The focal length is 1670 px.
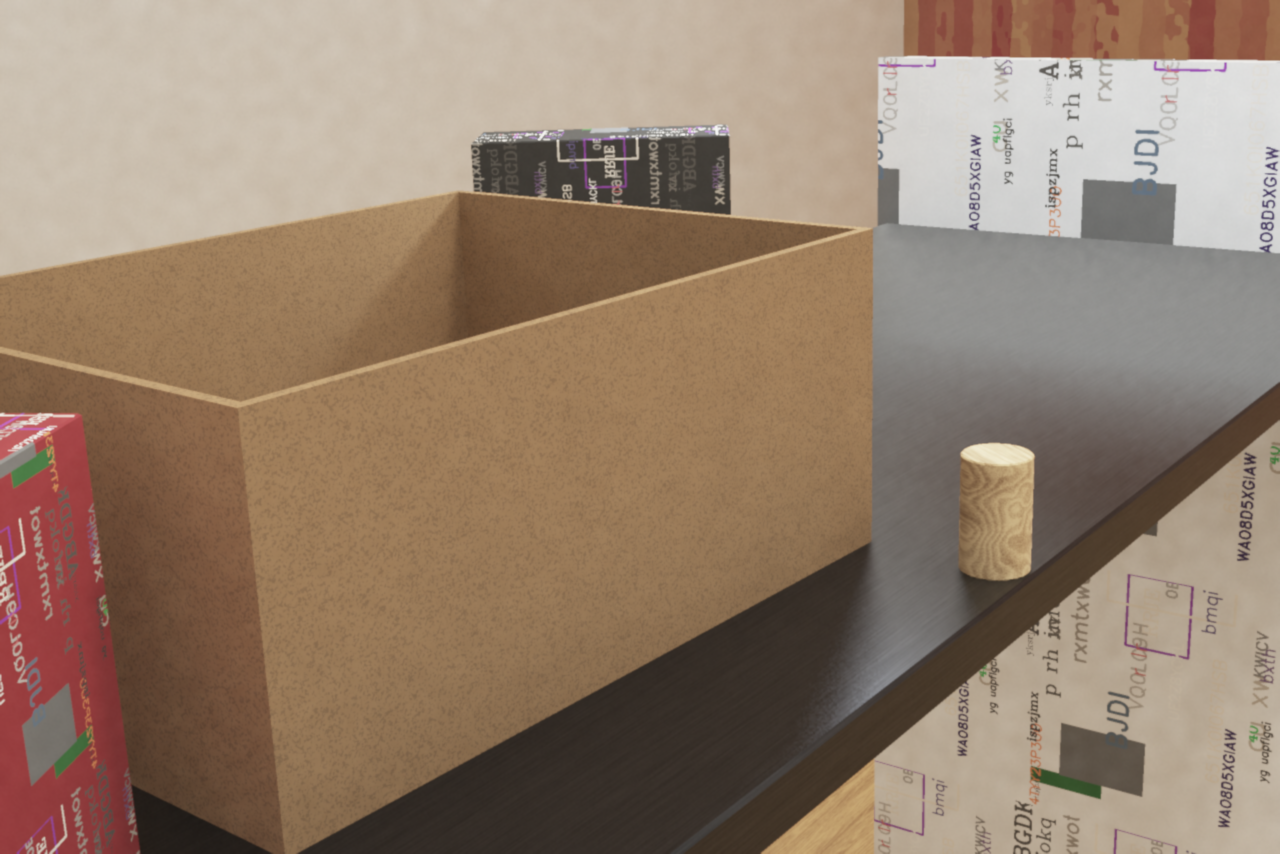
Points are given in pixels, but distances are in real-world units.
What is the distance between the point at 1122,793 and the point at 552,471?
1.384 metres

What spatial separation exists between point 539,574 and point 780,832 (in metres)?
0.142

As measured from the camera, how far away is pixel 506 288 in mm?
1021

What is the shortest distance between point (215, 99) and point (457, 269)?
3.291 meters

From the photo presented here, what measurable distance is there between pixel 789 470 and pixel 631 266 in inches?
7.42

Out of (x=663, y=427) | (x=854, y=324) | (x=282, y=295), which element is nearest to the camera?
(x=663, y=427)

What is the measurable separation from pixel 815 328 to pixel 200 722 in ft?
1.180

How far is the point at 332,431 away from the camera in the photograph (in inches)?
23.22

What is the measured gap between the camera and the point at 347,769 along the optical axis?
2.036ft

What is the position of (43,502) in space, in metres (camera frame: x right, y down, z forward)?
(-0.190, 0.024, 0.529)

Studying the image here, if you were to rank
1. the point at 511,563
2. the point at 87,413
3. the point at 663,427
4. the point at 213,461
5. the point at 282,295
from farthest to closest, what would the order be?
the point at 282,295 > the point at 663,427 > the point at 511,563 > the point at 87,413 > the point at 213,461

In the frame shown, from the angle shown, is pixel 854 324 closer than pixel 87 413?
No

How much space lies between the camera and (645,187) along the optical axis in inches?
41.11

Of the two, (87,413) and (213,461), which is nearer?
(213,461)

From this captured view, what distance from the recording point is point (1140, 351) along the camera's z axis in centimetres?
127.5

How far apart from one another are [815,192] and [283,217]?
5.791 ft

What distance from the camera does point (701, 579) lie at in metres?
0.780

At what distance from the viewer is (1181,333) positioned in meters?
1.326

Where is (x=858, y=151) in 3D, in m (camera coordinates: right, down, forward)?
(0.695, -0.877, 5.298)

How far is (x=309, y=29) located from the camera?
420.7cm

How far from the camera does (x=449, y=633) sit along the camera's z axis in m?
0.652

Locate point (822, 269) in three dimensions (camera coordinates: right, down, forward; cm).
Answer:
(9.0, -7.8, 82.0)

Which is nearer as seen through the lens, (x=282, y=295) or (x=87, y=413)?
(x=87, y=413)
